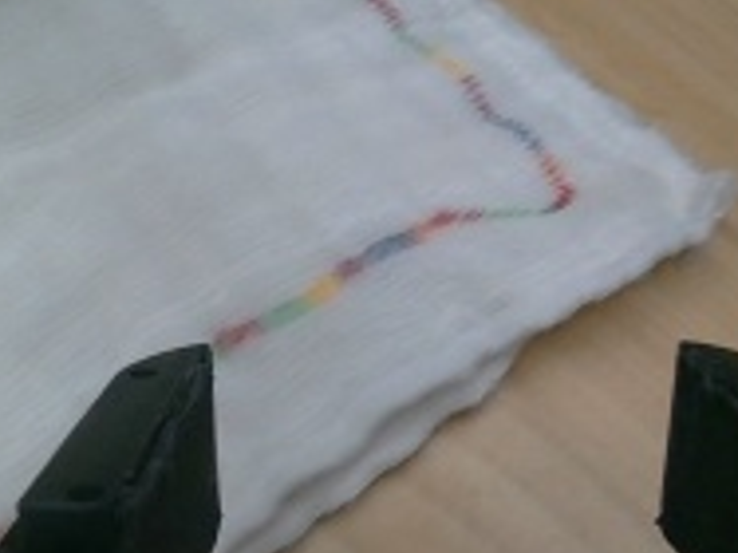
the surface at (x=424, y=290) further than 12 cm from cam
yes

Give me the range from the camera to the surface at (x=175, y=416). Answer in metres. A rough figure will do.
approx. 0.08 m

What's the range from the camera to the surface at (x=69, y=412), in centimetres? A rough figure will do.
approx. 17 cm

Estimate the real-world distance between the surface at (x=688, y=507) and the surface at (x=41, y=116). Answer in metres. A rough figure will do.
approx. 0.17 m

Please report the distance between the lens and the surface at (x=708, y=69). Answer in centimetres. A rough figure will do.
approx. 24 cm

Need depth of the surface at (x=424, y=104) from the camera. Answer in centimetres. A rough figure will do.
approx. 22 cm

